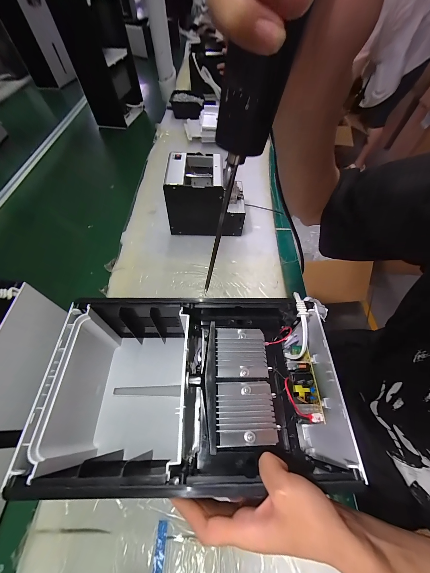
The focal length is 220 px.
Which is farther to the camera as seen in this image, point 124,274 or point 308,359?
point 124,274

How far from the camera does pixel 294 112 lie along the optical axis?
17.1 cm

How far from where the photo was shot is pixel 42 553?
10.61 inches

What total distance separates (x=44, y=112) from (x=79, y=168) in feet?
1.968

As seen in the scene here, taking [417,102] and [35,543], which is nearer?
[35,543]

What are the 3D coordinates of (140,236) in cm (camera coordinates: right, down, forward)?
(-19.3, -12.9, 56.2)

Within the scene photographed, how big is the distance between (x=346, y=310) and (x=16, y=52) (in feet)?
6.930

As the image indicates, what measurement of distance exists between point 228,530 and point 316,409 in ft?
0.545

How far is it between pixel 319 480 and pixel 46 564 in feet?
1.131

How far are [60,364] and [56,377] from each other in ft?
0.046

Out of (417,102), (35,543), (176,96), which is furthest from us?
(417,102)

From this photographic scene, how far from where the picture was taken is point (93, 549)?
0.272 meters

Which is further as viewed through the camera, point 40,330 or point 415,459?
point 40,330

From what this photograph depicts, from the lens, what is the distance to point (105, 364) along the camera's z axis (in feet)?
1.211

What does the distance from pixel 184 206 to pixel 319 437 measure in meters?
0.479

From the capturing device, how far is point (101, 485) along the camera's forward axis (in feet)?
0.667

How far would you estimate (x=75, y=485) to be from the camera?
0.662ft

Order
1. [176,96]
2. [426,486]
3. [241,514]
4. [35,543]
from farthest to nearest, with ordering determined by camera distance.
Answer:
[176,96]
[35,543]
[426,486]
[241,514]

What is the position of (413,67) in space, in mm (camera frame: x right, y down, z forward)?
(1291, -1427, 1422)

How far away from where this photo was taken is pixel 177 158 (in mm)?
493

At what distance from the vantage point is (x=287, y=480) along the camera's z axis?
19.2 centimetres

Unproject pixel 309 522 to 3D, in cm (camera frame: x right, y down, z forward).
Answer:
(7.6, 18.9, 17.5)

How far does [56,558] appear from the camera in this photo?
26.8 cm
